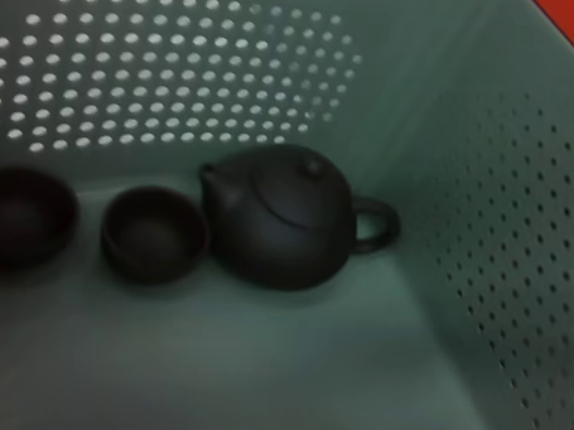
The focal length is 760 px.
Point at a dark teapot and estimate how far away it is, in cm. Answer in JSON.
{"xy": [281, 208], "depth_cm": 35.1}
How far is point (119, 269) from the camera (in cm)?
33.2
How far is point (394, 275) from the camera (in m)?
0.413
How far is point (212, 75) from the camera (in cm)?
35.3
